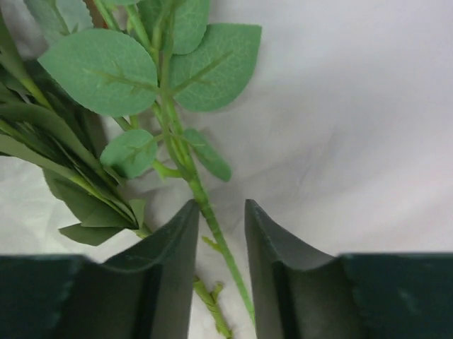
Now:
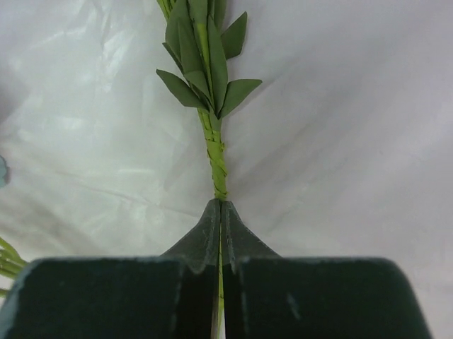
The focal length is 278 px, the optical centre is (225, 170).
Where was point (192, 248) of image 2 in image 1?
on the gripper
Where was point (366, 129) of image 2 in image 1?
hidden
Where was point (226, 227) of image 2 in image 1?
on the gripper
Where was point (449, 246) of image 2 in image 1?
out of view
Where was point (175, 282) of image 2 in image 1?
on the gripper
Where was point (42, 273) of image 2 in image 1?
on the gripper
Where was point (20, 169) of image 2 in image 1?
out of view
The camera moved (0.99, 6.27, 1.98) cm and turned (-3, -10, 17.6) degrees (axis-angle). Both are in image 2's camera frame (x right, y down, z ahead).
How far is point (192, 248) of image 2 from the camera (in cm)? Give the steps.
Match in image 1: it moves with the camera, so can't triangulate
Depth ≈ 8.4 cm
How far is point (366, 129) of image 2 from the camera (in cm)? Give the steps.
Match in image 1: hidden, so can't triangulate
Depth ≈ 14.9 cm
